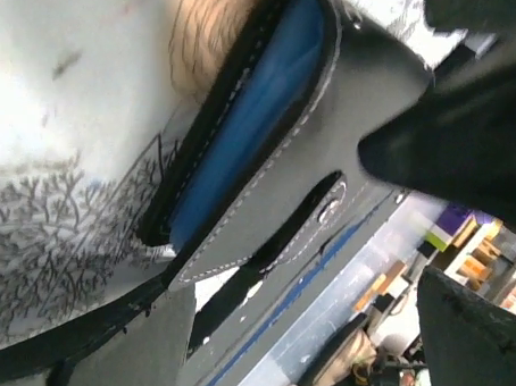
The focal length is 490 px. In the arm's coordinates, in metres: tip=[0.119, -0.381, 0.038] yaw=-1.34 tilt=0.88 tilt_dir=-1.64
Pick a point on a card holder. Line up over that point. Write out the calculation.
Card holder: at (277, 126)
Spot straight below the gripper: (275, 251)
Offset right in the image ~ 0.008 m
Offset up in the image ~ 0.055 m
Image right, in the arm's axes = (cos(yaw), sin(yaw)) = (cos(-1.34), sin(-1.34)) = (0.229, -0.973)
Image up, in the arm's axes = (-sin(yaw), cos(yaw)) = (0.973, 0.229)
Move = offset right * image right + offset up * image up = 0.008 * (0.229, -0.973) + 0.055 * (0.973, 0.229) = (0.055, 0.005) m
Goal = tip + move = (0.119, -0.381) + (0.055, 0.005) = (0.174, -0.376) m
Length of the move = sqrt(0.055**2 + 0.005**2) = 0.055 m
Lined up to begin with (within 0.02 m)? 0.055 >= 0.02, so no
